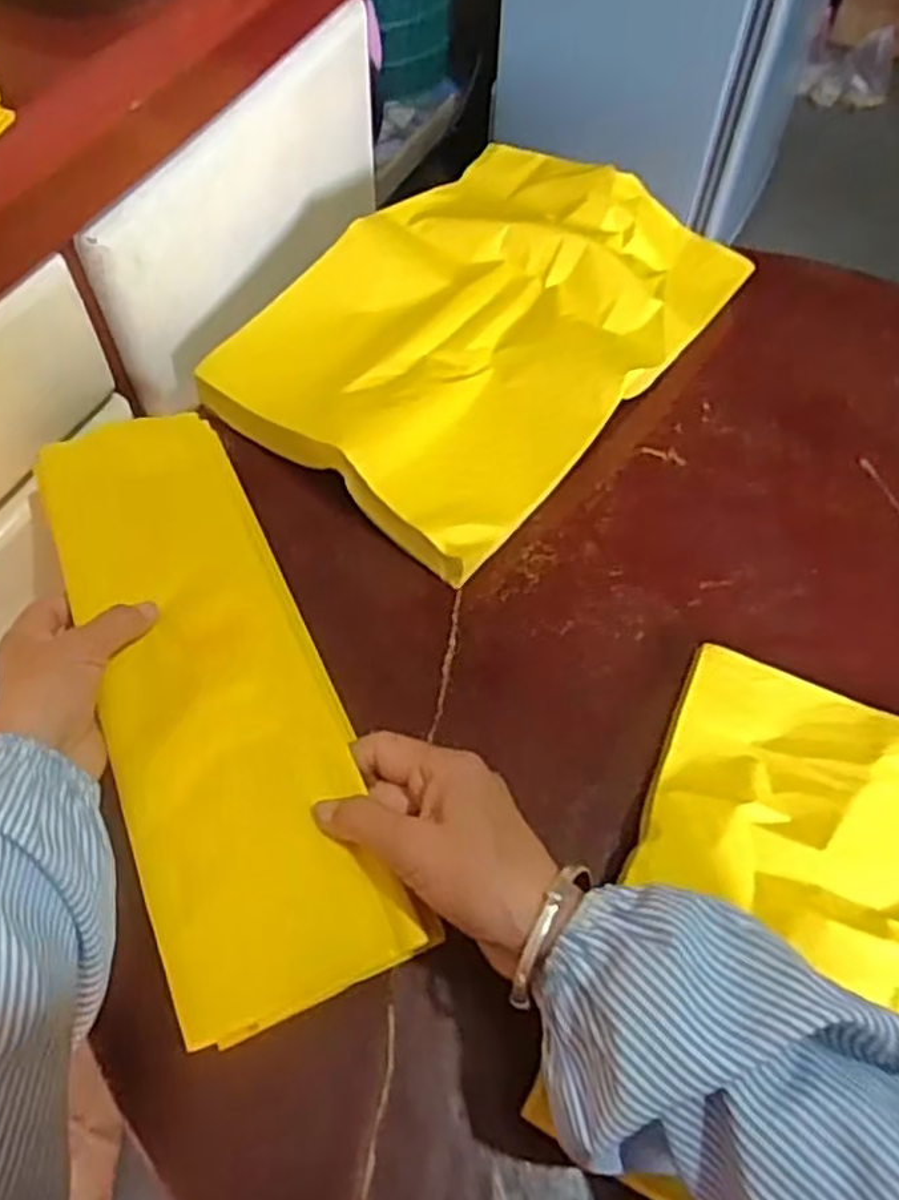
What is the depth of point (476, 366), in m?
0.63
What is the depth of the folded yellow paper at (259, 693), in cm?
47.1
